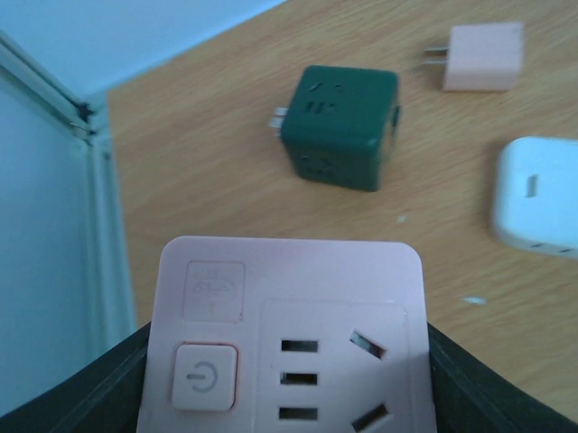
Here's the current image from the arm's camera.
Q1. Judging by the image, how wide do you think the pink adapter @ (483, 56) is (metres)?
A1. 0.042 metres

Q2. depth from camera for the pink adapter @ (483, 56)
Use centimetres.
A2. 22.0 centimetres

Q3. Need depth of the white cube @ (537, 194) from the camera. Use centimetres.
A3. 18.8 centimetres

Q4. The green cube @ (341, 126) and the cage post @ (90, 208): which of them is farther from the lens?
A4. the cage post

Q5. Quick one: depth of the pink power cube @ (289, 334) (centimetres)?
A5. 7.4 centimetres

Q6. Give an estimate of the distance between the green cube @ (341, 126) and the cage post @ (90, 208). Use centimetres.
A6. 24.4 centimetres

